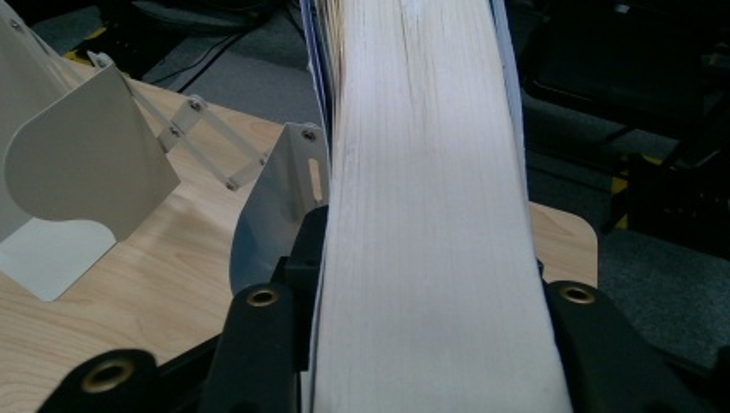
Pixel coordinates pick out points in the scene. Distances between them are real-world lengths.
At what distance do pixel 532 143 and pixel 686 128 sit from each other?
19.72 inches

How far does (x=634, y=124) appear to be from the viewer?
2.852 feet

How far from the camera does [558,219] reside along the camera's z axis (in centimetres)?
38.3

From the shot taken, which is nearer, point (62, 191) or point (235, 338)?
point (235, 338)

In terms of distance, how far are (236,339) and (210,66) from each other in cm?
175.6

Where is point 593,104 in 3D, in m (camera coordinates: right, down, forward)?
(0.533, -0.238, 0.867)

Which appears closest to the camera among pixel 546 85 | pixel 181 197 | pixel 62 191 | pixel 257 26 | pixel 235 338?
pixel 235 338

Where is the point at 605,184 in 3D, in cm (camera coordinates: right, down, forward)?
(79.8, -7.1, 123.3)

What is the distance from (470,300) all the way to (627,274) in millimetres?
1245

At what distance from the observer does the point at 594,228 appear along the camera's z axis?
113.7cm

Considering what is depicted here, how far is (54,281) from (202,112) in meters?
0.213

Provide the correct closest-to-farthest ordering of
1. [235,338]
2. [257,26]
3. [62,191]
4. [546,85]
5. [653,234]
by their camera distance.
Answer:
[235,338] < [62,191] < [546,85] < [653,234] < [257,26]

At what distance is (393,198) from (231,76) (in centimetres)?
167.1

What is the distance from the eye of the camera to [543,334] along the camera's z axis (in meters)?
0.061

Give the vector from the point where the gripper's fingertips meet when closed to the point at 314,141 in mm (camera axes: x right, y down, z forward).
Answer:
(-40, -47, 122)

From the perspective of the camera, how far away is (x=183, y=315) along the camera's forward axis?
31.1cm

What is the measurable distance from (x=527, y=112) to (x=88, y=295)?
56.82 inches

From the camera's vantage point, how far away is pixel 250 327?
0.210 feet

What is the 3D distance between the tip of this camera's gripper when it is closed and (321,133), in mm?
131

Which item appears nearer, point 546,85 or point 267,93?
point 546,85

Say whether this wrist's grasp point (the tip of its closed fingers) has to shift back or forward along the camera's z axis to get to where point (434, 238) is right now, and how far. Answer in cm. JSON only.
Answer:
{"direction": "back", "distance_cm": 4.3}

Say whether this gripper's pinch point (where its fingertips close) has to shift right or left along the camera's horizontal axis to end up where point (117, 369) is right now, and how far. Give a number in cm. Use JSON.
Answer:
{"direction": "left", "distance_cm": 4.8}

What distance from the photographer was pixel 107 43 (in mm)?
1579

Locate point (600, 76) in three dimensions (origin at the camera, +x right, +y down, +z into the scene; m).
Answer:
(0.553, -0.305, 0.872)

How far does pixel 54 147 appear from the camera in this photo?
0.767ft

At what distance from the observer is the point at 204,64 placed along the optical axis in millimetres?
1582

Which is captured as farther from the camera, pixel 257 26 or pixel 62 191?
pixel 257 26
